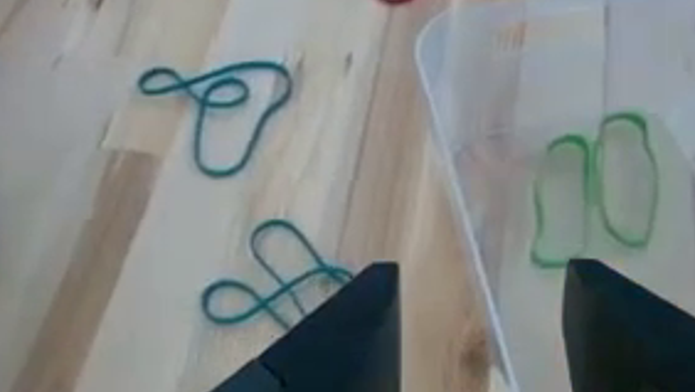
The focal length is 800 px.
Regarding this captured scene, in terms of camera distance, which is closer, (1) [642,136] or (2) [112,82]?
(1) [642,136]

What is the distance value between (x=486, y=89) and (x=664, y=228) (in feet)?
0.384

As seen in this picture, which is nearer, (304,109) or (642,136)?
(642,136)

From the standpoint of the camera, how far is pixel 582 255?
1.180ft

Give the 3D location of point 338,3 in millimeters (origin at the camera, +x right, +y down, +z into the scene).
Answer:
(-4, -113, 467)

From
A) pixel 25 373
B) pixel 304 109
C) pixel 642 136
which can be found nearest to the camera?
pixel 25 373

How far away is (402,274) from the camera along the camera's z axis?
1.202 feet

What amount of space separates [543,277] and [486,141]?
0.080 meters

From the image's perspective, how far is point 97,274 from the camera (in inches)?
15.17

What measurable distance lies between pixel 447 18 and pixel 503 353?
0.662ft

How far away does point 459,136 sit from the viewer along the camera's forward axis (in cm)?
40.4

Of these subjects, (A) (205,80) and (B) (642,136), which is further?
(A) (205,80)

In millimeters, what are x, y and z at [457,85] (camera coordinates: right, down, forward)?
(59, -60, 423)

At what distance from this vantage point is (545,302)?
0.350 m

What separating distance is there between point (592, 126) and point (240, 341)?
0.202 m

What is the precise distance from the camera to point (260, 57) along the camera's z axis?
17.71 inches

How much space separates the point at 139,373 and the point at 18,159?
0.144 meters

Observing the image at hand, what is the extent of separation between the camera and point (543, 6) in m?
0.448

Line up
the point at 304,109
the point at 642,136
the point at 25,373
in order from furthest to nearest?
the point at 304,109, the point at 642,136, the point at 25,373

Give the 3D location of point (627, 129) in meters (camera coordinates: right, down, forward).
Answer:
(0.143, -0.034, 0.395)

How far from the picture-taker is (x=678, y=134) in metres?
0.390

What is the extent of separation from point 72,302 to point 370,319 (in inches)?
12.63

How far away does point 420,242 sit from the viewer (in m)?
0.374
